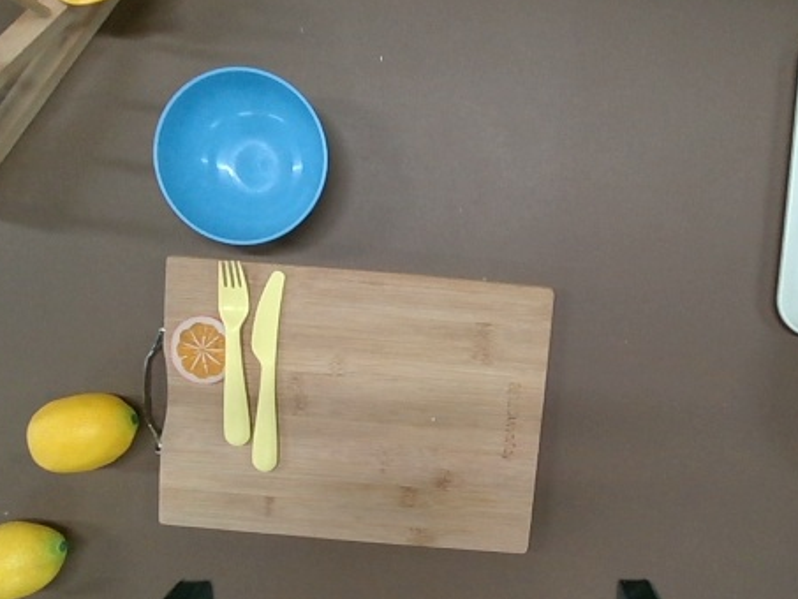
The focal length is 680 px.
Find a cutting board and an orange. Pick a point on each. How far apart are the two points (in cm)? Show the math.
Cutting board: pixel (409, 374), depth: about 58.8 cm
Orange: pixel (198, 339), depth: about 58.2 cm
Gap in the image plane: about 18.3 cm
Depth gap = 58.8 - 58.2 = 0.6 cm
Distance = sqrt(gap in the image plane^2 + depth gap^2) = sqrt(18.3^2 + 0.6^2) = 18.3 cm
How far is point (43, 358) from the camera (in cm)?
59.8
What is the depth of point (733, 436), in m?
0.613
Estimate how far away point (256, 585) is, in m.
0.624
